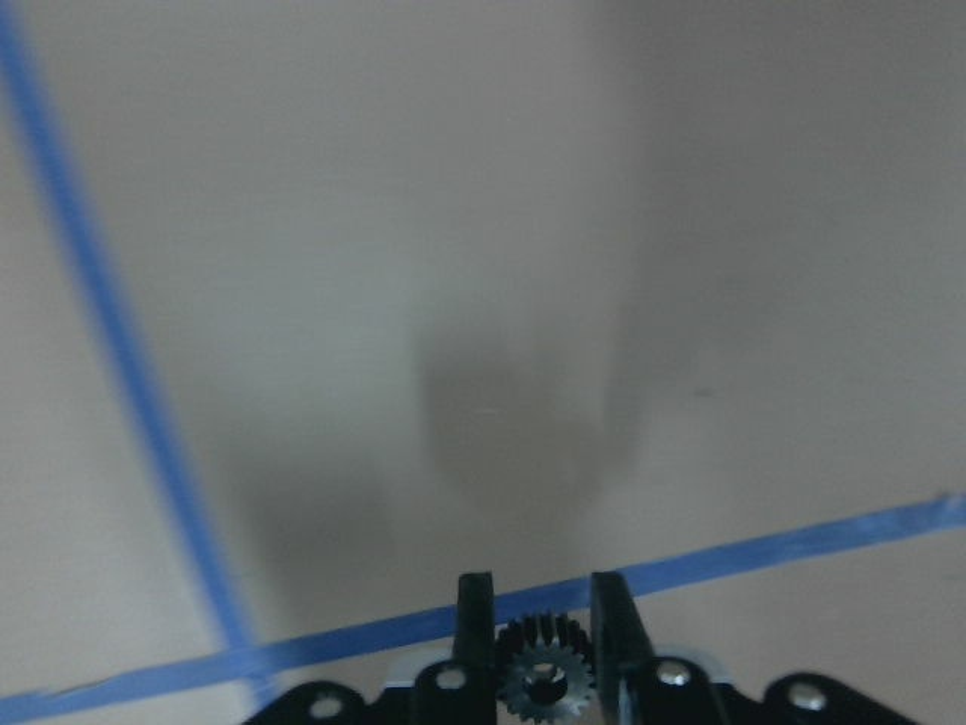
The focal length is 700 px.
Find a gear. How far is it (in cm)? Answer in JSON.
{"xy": [541, 650], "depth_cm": 13.0}
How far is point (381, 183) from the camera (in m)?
0.202
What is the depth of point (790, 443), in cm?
22.2
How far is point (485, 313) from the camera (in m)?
0.211
